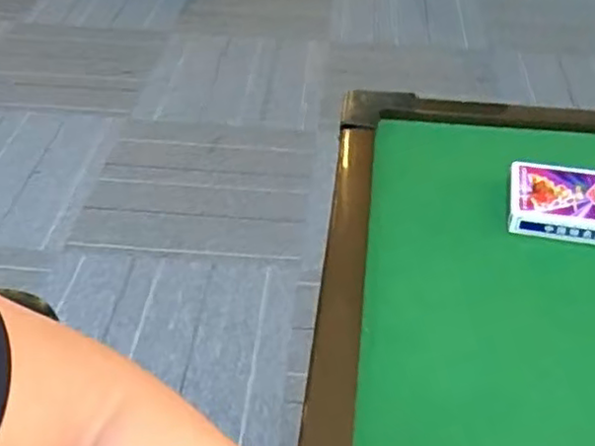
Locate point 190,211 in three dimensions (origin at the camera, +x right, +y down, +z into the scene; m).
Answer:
(-0.231, -0.025, 1.469)

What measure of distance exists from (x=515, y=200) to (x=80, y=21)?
1854 mm

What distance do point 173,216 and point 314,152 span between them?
377 millimetres

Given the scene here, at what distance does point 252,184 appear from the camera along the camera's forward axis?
1565mm

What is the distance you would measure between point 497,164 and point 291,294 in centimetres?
83.8

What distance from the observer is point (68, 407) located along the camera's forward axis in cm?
23.7

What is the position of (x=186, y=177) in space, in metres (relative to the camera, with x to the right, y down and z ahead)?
(-0.257, -0.107, 1.574)

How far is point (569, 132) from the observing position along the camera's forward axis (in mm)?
538

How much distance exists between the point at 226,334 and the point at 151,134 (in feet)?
2.128

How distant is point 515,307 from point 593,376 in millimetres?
58

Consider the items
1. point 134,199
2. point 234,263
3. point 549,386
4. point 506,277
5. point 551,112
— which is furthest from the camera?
point 134,199

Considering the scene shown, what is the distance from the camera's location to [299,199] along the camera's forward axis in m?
1.505

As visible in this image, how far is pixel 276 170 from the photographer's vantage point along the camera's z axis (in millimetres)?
1594

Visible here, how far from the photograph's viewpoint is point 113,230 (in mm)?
1418

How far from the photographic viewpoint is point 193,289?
1.310 meters

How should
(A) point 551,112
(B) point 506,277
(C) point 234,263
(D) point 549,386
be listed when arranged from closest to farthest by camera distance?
(D) point 549,386 < (B) point 506,277 < (A) point 551,112 < (C) point 234,263

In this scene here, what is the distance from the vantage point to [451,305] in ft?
1.323

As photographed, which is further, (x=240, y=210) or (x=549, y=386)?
(x=240, y=210)

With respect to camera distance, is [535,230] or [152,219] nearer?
[535,230]

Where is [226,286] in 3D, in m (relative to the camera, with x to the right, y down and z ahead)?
(-0.138, 0.124, 1.315)

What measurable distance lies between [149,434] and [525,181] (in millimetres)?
322

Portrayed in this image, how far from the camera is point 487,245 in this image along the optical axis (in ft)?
1.428

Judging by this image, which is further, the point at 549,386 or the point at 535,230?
the point at 535,230
